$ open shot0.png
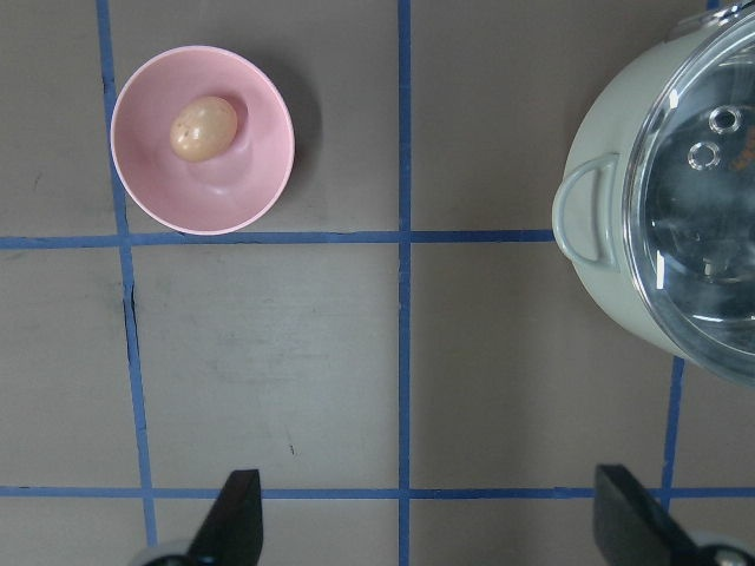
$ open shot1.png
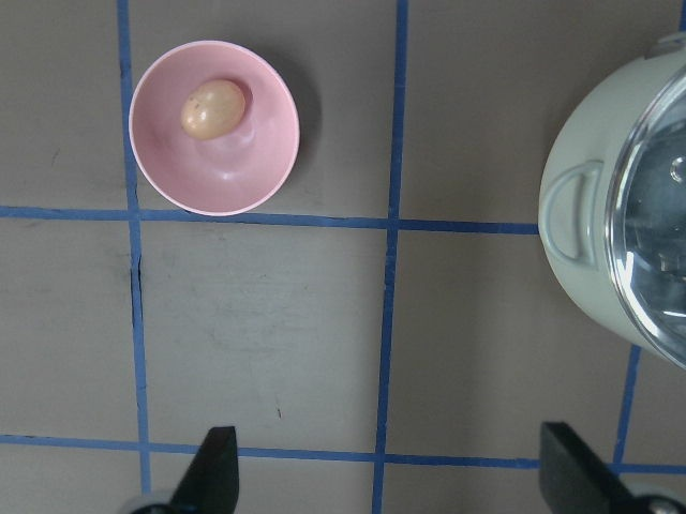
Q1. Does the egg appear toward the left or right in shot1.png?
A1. left

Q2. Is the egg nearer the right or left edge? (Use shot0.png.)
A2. left

